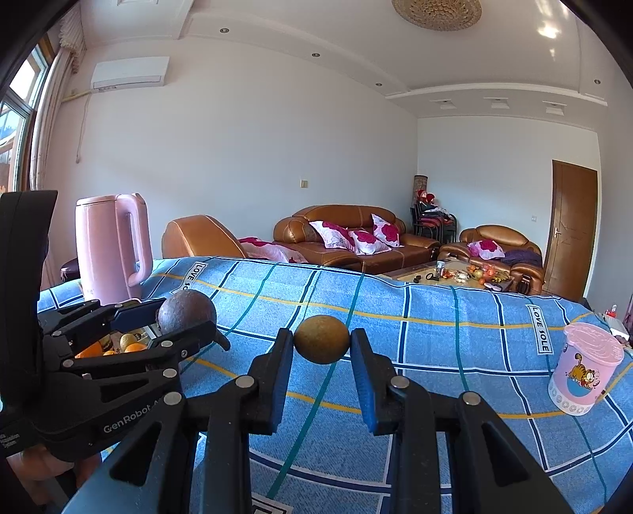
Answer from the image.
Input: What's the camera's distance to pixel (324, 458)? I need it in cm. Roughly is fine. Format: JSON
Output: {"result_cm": 15}
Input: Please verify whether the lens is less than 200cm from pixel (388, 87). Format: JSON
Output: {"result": false}
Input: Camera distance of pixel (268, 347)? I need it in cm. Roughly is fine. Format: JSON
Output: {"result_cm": 29}
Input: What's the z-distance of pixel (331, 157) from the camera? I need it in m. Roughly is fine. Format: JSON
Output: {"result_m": 2.88}
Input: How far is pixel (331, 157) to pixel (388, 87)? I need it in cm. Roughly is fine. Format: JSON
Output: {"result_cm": 167}
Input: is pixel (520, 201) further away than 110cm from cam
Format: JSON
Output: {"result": true}
